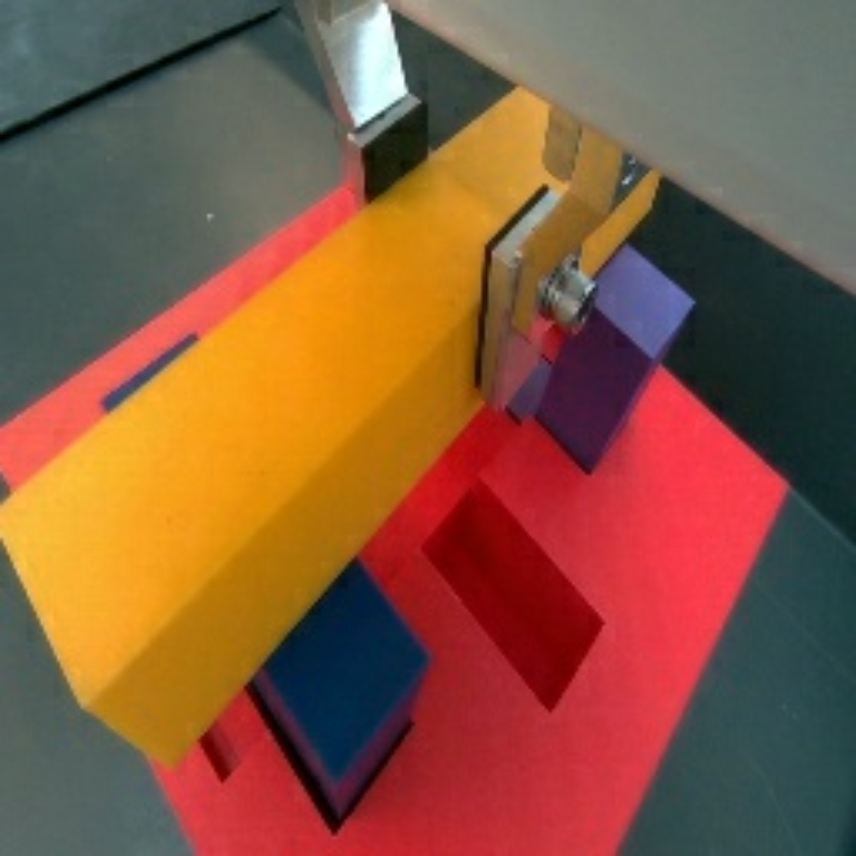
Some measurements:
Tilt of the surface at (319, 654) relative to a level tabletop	1°
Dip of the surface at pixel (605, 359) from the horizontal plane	89°
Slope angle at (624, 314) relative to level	1°
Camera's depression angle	56°
